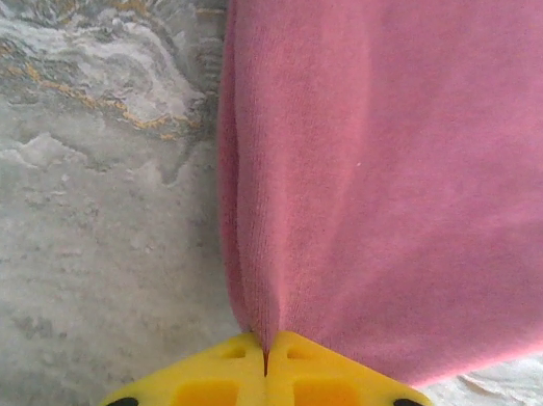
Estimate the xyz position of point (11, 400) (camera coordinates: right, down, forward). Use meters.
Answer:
(-0.055, 0.042, 0.083)

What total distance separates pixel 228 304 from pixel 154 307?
18 millimetres

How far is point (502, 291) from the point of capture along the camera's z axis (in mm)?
132

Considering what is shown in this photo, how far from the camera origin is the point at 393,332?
11.9 centimetres

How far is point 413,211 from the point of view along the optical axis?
12.2 centimetres

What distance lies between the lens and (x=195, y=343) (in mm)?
100

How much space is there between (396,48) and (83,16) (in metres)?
0.08

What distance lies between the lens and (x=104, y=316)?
9.1 cm

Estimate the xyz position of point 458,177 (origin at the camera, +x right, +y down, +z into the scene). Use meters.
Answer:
(0.057, -0.008, 0.126)

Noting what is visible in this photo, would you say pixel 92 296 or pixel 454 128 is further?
pixel 454 128

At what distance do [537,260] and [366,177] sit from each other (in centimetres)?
7.0

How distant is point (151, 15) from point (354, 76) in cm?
5.5

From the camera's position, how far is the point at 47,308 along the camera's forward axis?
8.6cm

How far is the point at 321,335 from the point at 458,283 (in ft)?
0.16

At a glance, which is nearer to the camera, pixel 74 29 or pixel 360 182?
pixel 74 29

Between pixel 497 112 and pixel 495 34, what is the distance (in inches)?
0.96

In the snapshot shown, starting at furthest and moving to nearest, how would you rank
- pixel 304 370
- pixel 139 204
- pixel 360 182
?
pixel 360 182, pixel 139 204, pixel 304 370

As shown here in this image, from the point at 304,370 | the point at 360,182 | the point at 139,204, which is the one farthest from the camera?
the point at 360,182

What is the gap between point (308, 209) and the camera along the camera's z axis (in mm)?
109

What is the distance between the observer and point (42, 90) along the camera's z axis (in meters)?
0.09

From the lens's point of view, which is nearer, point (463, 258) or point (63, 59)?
point (63, 59)

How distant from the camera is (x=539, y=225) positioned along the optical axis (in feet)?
0.45

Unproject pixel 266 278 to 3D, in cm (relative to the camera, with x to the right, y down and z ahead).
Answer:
(-0.1, 1.8, 9.7)
